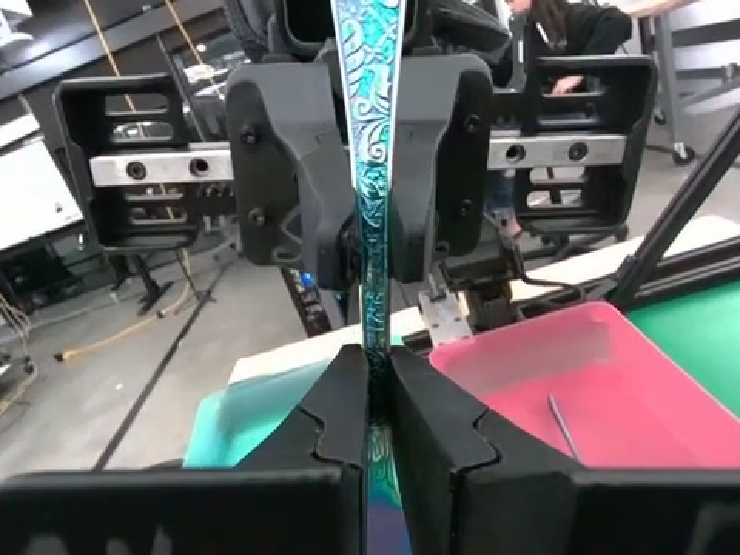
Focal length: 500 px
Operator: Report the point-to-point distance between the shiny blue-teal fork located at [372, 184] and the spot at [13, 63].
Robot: 5.39 meters.
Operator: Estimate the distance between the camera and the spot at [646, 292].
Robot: 0.60 meters.
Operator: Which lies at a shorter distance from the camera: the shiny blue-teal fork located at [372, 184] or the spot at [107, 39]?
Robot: The shiny blue-teal fork located at [372, 184].
